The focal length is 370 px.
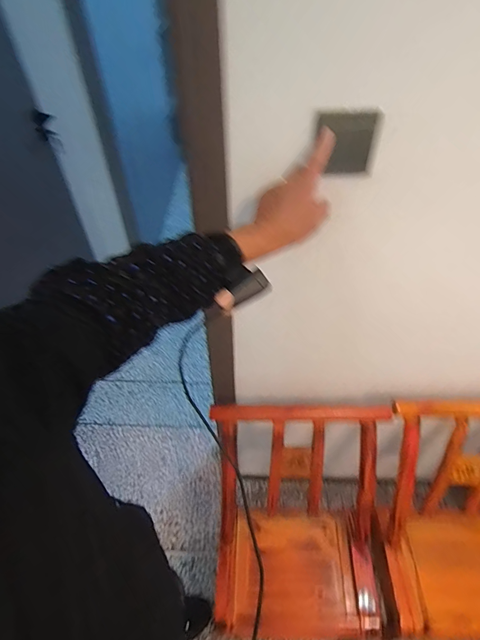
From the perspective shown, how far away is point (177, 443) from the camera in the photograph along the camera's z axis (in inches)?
89.24

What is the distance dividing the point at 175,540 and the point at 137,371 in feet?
4.179

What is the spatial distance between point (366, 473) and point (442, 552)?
42.1cm

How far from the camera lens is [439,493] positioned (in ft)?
3.865

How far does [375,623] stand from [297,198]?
1328 millimetres

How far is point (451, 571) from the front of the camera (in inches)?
44.41

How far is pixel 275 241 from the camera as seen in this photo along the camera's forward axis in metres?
0.515

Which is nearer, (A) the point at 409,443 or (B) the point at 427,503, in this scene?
(A) the point at 409,443

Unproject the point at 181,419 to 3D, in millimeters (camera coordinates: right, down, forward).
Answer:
(-380, 639, 2370)

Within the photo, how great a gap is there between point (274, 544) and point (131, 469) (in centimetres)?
127.3

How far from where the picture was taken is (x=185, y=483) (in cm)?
209.3

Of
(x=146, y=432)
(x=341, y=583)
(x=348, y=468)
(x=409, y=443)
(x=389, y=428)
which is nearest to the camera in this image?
(x=409, y=443)

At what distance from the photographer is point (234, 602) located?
114.6 cm

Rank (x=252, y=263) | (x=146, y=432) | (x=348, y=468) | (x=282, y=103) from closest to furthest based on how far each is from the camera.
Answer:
(x=252, y=263) → (x=282, y=103) → (x=348, y=468) → (x=146, y=432)

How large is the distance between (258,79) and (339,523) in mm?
1326

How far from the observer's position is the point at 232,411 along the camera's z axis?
3.415ft

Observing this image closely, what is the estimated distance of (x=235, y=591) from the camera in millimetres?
1169

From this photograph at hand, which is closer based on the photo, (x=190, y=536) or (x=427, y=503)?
(x=427, y=503)

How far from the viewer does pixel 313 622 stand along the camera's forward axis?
114.4cm

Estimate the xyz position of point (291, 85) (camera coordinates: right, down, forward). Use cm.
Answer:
(9.4, -43.1, 67.7)

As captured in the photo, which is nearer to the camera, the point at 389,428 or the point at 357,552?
the point at 357,552

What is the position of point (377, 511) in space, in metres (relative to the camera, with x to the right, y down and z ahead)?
(0.468, 0.652, 1.255)

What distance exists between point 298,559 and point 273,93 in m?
1.340
